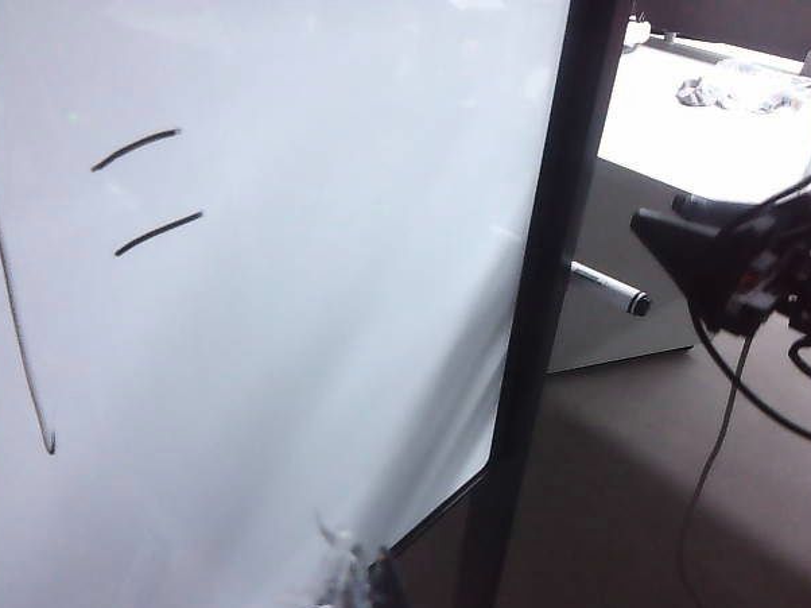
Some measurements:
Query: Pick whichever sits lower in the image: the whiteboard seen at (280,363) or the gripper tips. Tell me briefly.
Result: The gripper tips are lower in the image.
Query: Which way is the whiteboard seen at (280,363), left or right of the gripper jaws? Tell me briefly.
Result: Left, no doubt.
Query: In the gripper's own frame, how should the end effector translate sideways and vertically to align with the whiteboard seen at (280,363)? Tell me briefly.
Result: Move 55 mm left and 64 mm down.
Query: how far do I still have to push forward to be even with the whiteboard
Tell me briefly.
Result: Roughly 159 mm.
